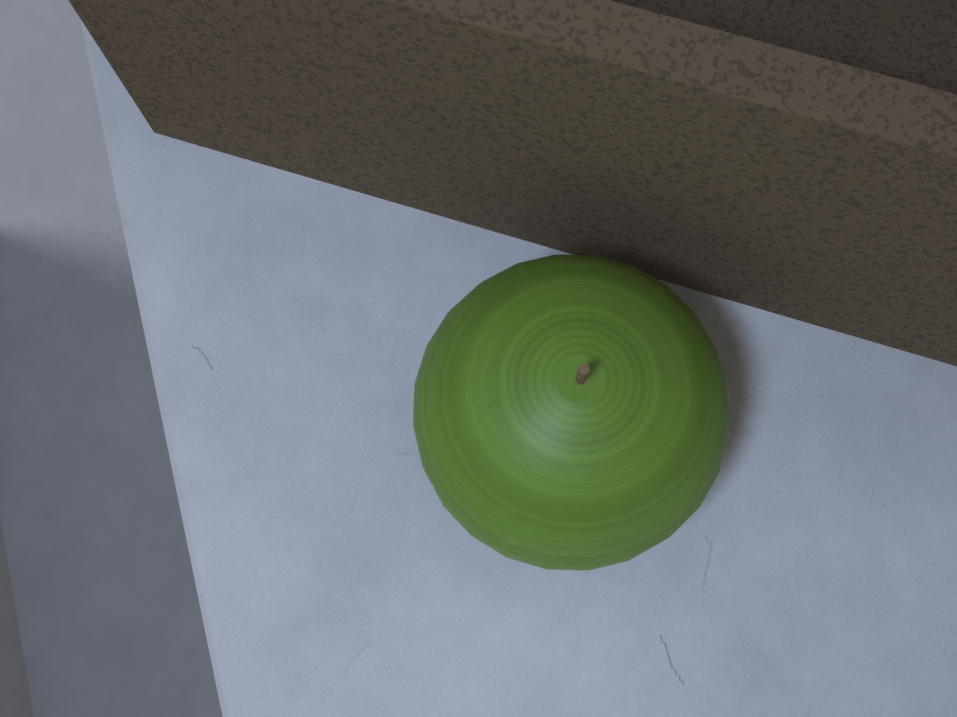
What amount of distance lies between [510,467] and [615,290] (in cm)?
5.0

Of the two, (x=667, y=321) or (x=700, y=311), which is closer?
(x=667, y=321)

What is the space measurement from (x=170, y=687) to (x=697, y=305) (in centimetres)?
88.5

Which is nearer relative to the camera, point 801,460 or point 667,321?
point 667,321

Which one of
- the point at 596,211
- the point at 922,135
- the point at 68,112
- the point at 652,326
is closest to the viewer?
the point at 922,135

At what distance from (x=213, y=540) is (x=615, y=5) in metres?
0.187

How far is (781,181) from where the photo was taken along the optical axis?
10.60 inches

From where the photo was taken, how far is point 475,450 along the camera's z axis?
278mm

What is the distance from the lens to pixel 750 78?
241 mm

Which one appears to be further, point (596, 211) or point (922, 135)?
point (596, 211)

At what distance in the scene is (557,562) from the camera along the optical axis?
0.291 m

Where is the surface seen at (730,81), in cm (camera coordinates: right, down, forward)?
(5.1, -5.6, 24.1)

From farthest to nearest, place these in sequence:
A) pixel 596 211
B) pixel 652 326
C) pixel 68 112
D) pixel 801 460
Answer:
pixel 68 112, pixel 801 460, pixel 596 211, pixel 652 326

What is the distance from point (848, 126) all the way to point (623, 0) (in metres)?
0.155

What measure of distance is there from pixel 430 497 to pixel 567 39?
14.7 centimetres

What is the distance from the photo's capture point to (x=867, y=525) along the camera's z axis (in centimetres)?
33.8

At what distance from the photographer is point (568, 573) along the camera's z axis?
33.6cm

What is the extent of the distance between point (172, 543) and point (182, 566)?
0.95 inches

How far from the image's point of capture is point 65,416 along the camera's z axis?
45.78 inches

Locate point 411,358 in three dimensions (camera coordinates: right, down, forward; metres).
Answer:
(-0.020, 0.000, 0.351)

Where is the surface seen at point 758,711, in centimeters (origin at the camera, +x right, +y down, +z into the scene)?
(7.7, 9.7, 32.6)

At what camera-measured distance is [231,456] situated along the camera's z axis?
1.131 ft

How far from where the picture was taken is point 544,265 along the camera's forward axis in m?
0.293
